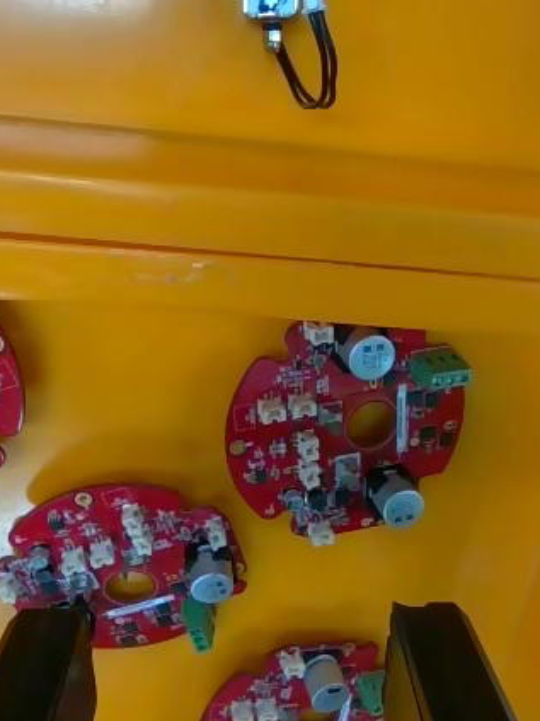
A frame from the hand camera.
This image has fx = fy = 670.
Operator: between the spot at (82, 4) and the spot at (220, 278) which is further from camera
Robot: The spot at (82, 4).
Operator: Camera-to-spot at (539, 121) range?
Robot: 21.6 cm.
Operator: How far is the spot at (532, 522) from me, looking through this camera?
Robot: 28.5 cm.
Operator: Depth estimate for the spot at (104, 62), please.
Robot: 19.6 cm.
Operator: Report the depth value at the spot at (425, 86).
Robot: 20.8 cm.
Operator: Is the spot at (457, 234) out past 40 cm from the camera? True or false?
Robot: False.
